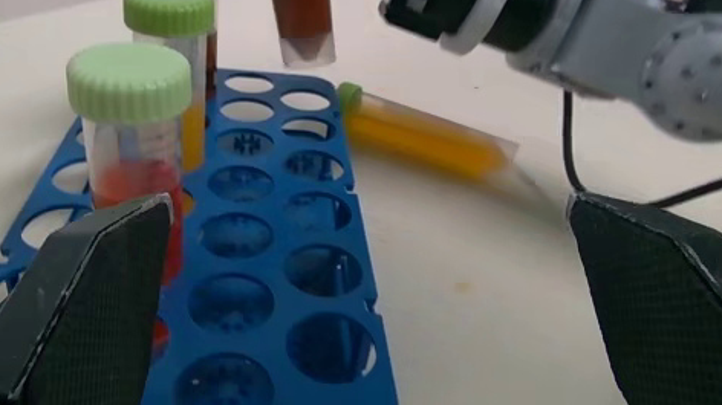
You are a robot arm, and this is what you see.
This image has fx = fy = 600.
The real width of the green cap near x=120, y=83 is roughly 3 centimeters.
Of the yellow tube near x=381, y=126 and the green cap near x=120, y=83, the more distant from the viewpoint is the yellow tube.
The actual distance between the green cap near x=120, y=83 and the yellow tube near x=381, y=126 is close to 23 centimeters.
